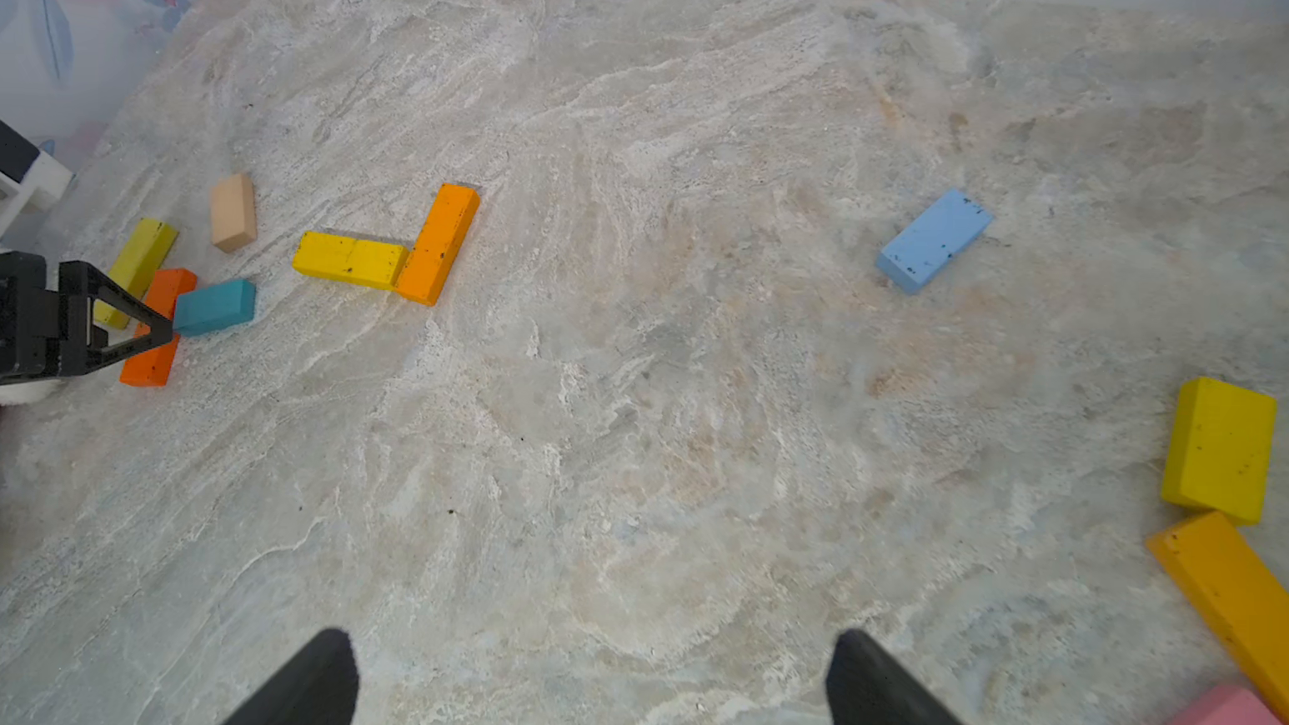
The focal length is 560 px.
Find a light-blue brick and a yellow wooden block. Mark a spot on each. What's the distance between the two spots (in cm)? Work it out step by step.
Light-blue brick: pixel (945, 228), depth ≈ 33.9 cm
Yellow wooden block: pixel (1218, 457), depth ≈ 27.3 cm
Offset in the image plane ≈ 14.9 cm
Depth offset = 33.9 − 27.3 = 6.6 cm
Distance = √(offset in the image plane² + depth offset²) = √(14.9² + 6.6²) = 16.3 cm
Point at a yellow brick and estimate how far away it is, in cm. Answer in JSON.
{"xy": [345, 260], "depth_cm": 41.6}
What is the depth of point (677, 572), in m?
0.316
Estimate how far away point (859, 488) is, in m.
0.313
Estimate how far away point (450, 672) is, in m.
0.320
